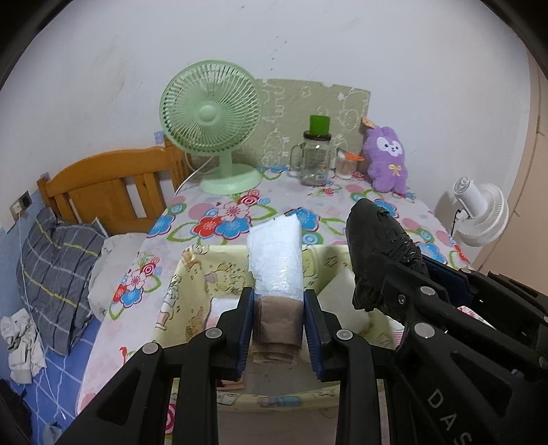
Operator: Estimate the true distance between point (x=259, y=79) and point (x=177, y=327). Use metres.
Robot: Close to 0.622 metres.
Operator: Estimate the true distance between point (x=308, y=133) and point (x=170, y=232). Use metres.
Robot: Close to 0.395 metres.
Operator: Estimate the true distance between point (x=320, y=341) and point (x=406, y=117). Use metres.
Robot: Close to 0.765 metres.
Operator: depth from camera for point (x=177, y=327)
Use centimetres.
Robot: Its depth is about 16.1 centimetres.
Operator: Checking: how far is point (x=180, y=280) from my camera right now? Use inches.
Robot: I'd say 7.4 inches.
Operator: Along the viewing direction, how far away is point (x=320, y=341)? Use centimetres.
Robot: Somewhere near 7.0 centimetres.
